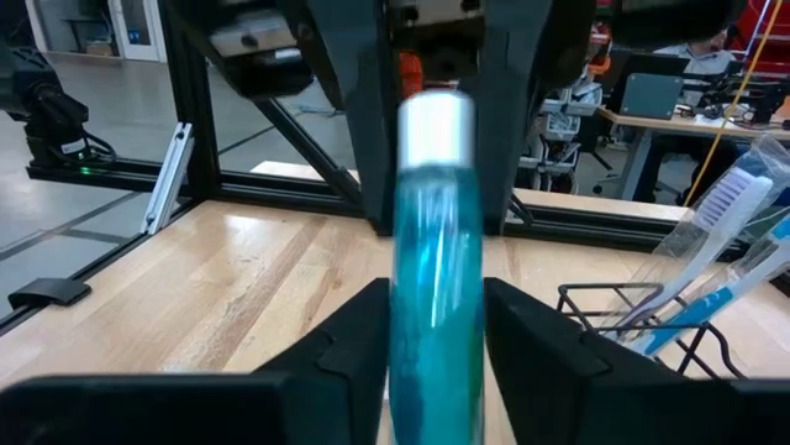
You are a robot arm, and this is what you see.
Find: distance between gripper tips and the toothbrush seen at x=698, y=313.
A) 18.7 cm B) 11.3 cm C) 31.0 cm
A
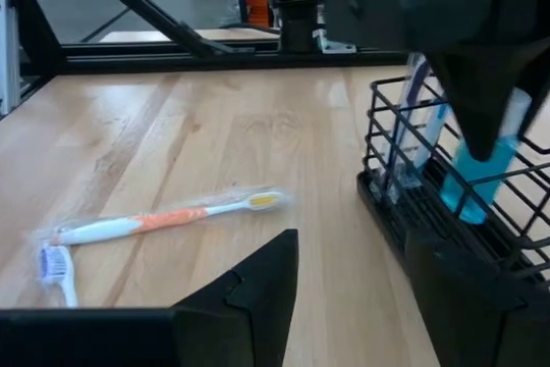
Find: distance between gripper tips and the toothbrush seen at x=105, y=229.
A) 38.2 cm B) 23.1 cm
B
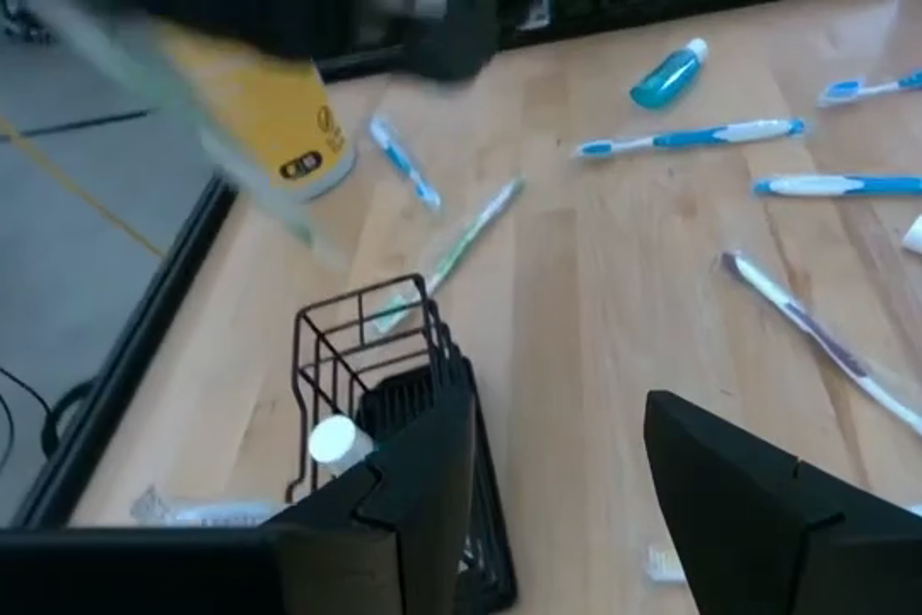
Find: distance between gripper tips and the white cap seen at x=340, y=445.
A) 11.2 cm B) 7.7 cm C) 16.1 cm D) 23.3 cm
C
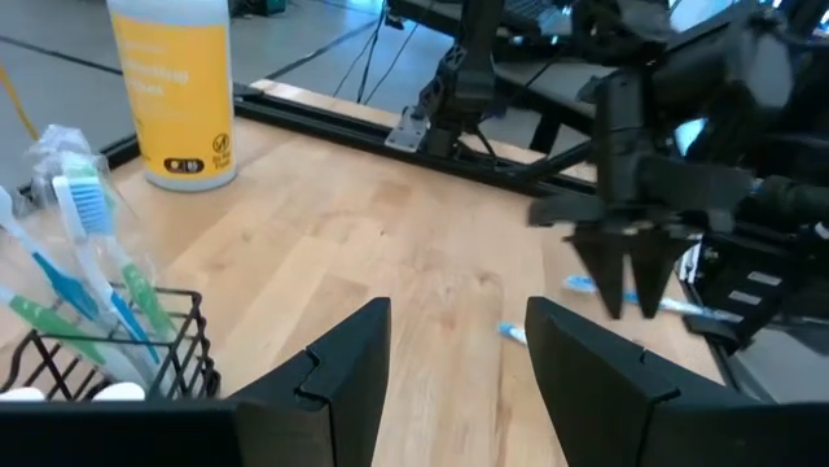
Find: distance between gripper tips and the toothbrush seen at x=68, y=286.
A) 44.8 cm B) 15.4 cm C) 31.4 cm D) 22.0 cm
D
